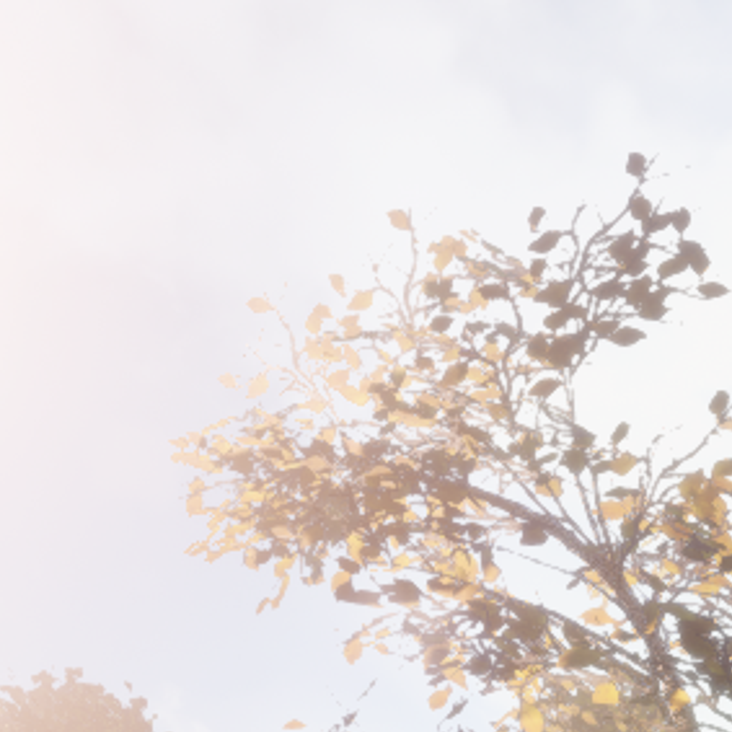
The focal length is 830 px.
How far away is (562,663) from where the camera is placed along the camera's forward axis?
18192 mm

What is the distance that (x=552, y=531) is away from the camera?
23.2 meters

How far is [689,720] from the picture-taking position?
2270cm

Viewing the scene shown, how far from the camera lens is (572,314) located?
62.4 ft

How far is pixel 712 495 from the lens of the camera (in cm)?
1956

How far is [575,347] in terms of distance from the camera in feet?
66.4

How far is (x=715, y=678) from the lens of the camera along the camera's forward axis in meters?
16.3

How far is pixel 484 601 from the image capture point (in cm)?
2281

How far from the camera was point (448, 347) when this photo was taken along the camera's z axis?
67.5ft
